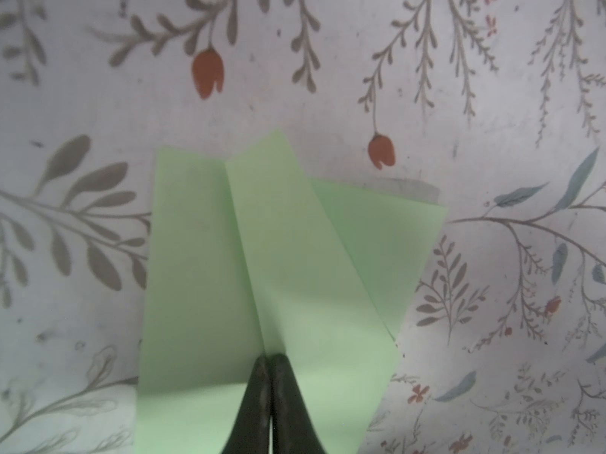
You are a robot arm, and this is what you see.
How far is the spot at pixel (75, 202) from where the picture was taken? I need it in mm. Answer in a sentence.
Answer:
It's roughly 58 mm from the lens.
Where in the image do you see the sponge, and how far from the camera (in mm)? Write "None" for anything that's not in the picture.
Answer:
None
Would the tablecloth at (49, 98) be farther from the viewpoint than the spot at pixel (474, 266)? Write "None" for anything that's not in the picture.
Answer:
No.
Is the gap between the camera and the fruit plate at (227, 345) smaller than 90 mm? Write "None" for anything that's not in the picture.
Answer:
None
